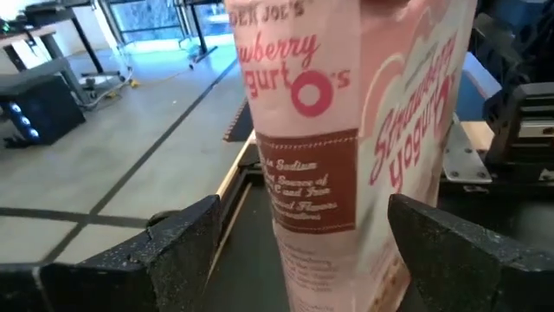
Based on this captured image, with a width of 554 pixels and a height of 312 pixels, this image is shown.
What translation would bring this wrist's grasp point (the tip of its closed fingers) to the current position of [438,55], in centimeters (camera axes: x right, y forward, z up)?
(6.8, 2.7, 7.0)

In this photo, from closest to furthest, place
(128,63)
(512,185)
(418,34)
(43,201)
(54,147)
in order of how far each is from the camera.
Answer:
(418,34) < (512,185) < (43,201) < (54,147) < (128,63)

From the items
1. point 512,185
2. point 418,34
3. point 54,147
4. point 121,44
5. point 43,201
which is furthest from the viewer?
point 121,44

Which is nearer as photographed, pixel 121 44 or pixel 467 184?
pixel 467 184

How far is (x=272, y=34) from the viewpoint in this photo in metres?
0.076

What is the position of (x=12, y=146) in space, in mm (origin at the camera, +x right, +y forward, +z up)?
(-2470, 2563, 107)

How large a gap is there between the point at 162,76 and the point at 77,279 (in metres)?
4.072

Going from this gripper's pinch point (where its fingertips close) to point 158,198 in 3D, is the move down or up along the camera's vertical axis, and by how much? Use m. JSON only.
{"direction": "down", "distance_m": 0.224}

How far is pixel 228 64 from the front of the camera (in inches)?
146.55

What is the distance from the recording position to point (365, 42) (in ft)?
0.270

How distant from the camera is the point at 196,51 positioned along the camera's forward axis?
4.391 m

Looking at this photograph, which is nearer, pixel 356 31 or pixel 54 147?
pixel 356 31

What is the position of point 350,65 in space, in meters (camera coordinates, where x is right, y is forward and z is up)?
(0.021, 0.082, 0.027)

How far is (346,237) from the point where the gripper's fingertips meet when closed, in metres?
0.021

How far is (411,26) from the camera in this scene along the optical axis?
0.336 ft

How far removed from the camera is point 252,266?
309 mm

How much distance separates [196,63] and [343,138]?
425.5cm

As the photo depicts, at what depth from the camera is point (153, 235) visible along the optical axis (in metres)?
0.071

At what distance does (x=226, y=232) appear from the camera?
0.349 meters

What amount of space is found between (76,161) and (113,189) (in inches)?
25.32

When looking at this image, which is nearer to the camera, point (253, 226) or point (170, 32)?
point (253, 226)

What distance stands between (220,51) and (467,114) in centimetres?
433.9

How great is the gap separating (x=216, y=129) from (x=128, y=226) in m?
1.044

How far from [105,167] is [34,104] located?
3.250 ft

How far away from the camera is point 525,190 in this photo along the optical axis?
331mm

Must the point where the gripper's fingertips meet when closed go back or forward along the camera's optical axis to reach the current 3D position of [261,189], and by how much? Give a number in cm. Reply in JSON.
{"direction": "forward", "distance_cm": 30.0}

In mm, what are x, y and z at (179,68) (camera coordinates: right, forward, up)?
(-1391, 3878, 1255)
